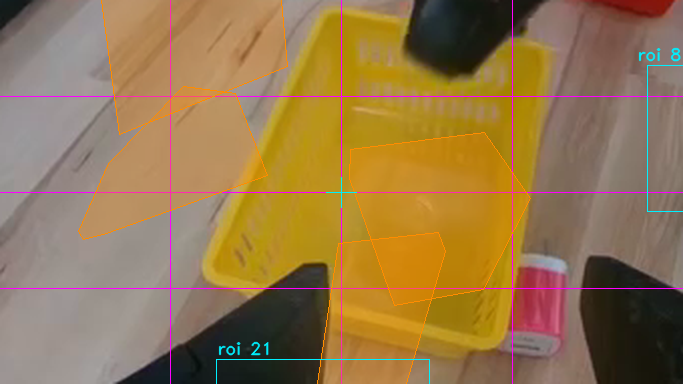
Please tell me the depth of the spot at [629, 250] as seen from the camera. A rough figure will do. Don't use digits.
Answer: Thirty centimetres.
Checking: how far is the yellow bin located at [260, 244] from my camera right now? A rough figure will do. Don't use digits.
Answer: Twenty-eight centimetres.
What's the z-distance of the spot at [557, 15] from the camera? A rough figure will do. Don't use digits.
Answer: Thirty-nine centimetres.
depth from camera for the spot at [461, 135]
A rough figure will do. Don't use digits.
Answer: Thirty-four centimetres.
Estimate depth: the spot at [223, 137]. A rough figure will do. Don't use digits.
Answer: Thirty-five centimetres.
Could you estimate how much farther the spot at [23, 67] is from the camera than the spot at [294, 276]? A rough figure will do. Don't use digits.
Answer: Twenty-nine centimetres.
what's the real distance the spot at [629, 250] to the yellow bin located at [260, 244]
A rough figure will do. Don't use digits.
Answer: Seventeen centimetres.
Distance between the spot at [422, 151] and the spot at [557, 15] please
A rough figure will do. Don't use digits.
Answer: Fourteen centimetres.
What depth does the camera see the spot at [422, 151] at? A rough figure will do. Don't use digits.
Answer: Thirty-four centimetres.
